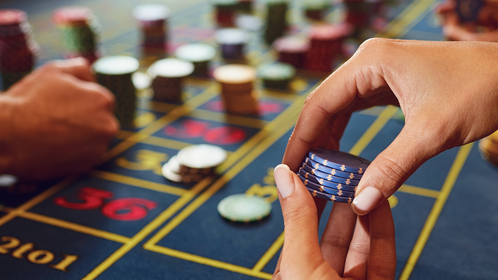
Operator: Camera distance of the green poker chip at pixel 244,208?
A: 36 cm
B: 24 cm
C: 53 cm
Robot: C
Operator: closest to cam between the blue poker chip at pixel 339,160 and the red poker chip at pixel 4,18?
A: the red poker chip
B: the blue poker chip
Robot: B
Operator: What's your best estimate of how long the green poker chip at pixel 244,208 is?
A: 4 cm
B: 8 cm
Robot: A
